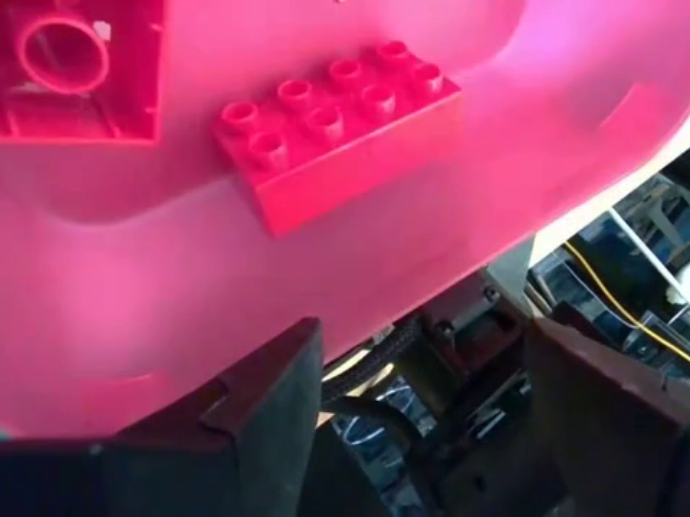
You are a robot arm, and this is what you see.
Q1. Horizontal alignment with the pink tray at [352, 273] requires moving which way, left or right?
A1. Left.

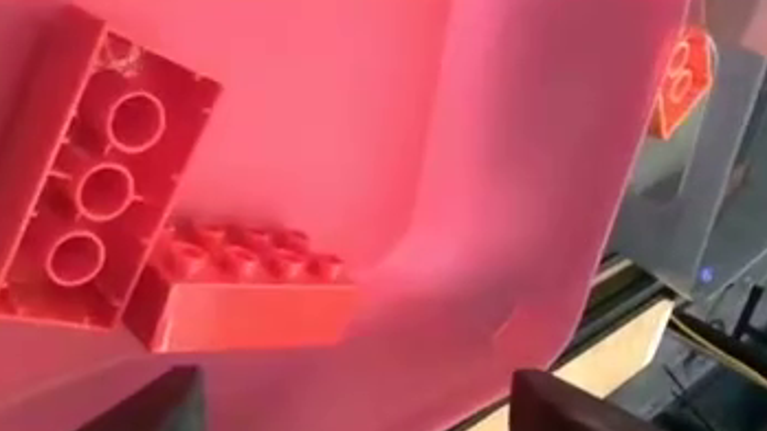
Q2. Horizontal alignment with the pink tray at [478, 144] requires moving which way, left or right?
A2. Right.

